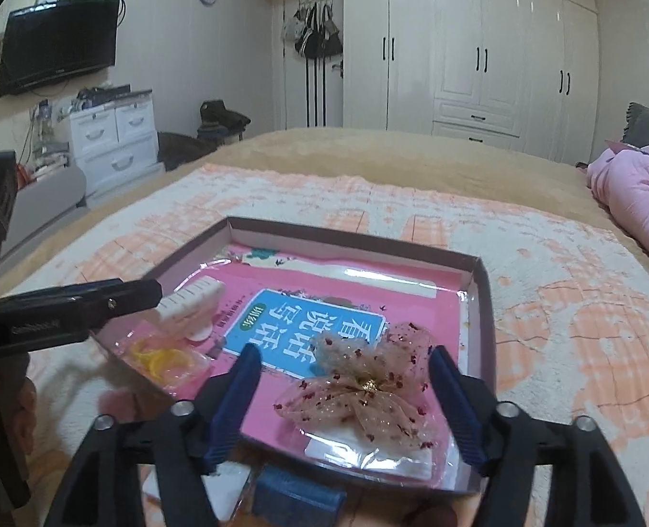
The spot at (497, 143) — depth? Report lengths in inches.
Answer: 82.8
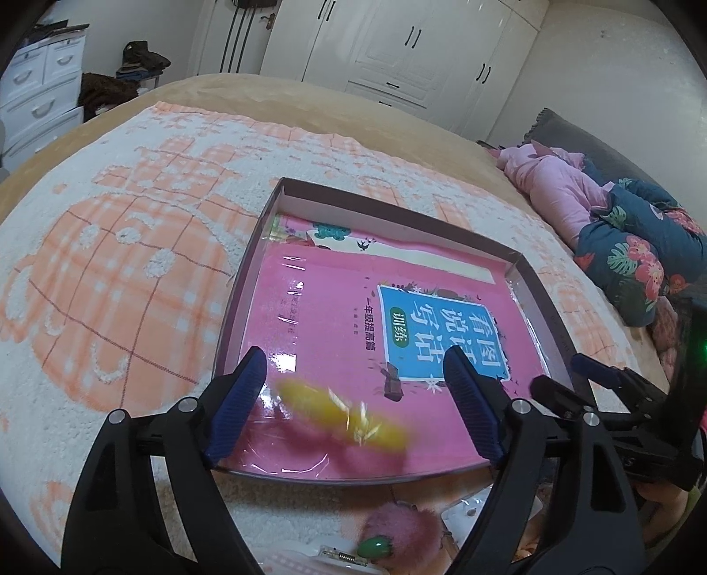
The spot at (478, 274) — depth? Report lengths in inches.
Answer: 11.7
